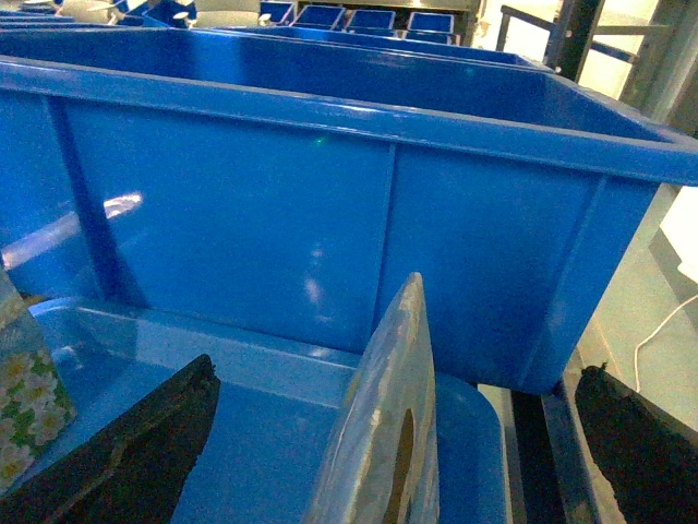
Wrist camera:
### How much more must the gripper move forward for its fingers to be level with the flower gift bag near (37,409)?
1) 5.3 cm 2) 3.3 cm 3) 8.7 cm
3

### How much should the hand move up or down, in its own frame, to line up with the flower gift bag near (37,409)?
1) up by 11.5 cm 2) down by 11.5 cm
2

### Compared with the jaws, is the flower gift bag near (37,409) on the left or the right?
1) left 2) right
1

